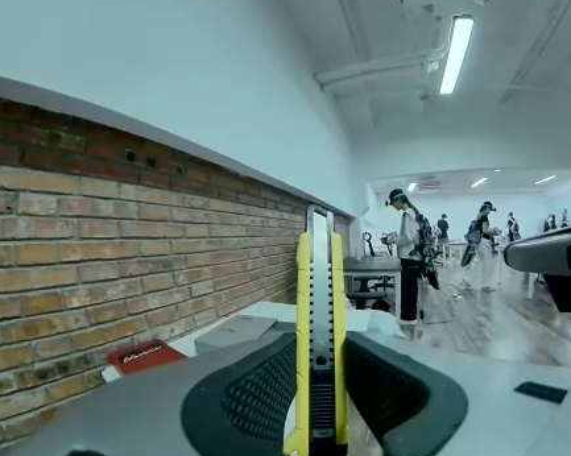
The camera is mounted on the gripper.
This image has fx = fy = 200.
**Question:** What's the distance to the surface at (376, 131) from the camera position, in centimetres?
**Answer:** Roughly 292.5 centimetres.

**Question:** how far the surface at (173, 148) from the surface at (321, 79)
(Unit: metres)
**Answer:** Roughly 1.861 metres.

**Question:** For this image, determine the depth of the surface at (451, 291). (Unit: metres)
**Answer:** Roughly 2.541 metres.

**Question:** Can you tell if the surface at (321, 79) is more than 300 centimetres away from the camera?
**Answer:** No.

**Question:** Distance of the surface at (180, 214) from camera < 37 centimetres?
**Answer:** No.

